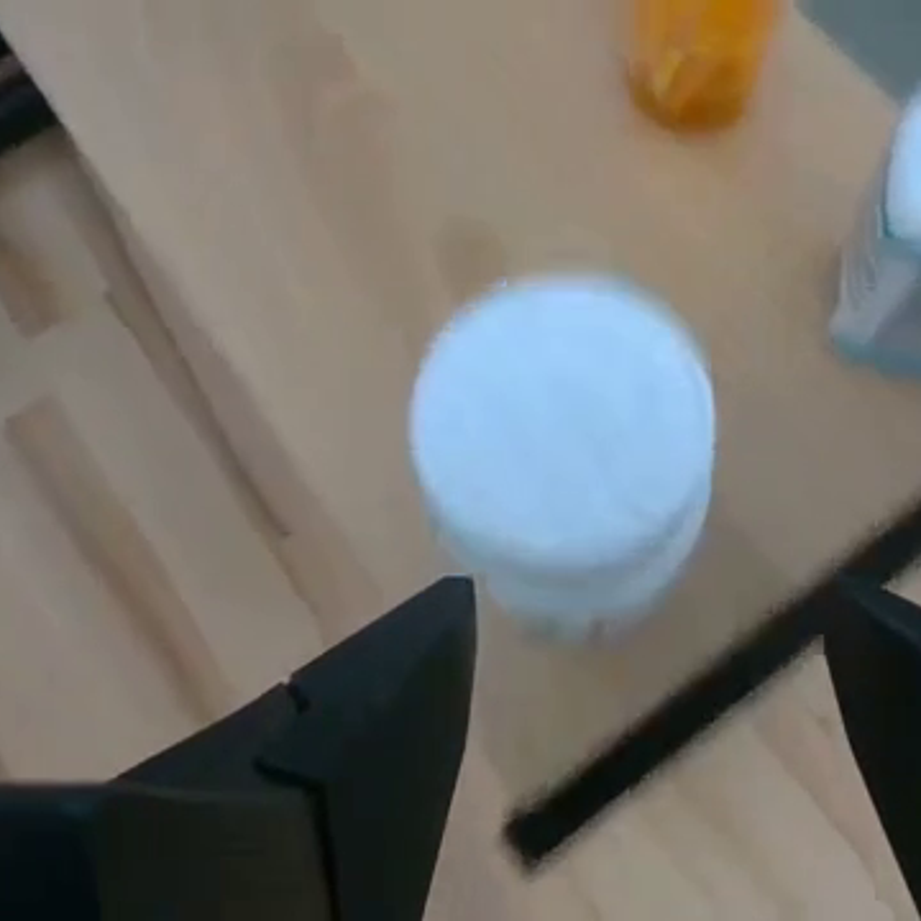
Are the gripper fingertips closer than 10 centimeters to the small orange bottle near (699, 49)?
nope
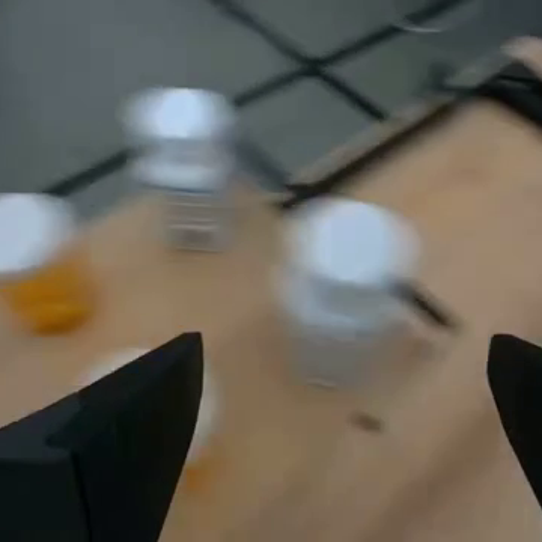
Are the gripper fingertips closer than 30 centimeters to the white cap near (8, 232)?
yep
